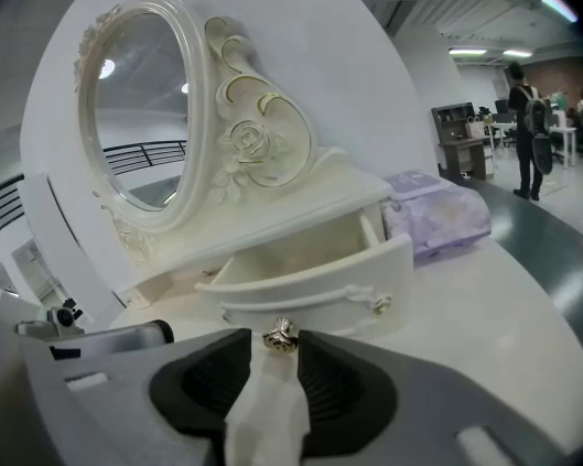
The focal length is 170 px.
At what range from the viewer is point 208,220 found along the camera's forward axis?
0.319m

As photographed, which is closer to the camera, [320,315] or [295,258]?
[320,315]

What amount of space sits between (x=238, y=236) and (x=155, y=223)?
0.320 meters

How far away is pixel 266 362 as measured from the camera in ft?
0.417

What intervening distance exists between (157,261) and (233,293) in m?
0.480

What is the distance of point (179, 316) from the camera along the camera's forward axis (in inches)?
10.03

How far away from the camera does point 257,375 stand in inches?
4.68

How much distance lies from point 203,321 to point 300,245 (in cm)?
20.1

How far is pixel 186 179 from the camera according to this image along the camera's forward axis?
26.6 cm

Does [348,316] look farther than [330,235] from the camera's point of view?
No

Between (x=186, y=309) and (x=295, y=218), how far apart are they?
29.4 cm

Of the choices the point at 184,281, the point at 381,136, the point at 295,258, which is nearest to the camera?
the point at 295,258

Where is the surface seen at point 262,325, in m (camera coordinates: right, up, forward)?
(-0.021, -0.071, 0.114)

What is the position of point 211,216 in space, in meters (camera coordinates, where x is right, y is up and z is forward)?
(-0.162, 0.036, 0.312)

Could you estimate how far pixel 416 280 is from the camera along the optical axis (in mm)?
140

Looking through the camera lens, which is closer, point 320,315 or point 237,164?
point 320,315

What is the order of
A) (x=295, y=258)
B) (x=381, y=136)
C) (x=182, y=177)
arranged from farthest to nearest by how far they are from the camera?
(x=182, y=177), (x=381, y=136), (x=295, y=258)

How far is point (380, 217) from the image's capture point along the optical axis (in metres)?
0.144

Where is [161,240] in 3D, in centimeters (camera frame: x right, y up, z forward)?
(-35.4, -1.5, 37.6)

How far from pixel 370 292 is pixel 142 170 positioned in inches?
209.72

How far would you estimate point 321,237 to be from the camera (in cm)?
15.8

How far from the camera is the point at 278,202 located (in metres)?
0.267

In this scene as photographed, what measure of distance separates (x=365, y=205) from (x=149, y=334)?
0.173m
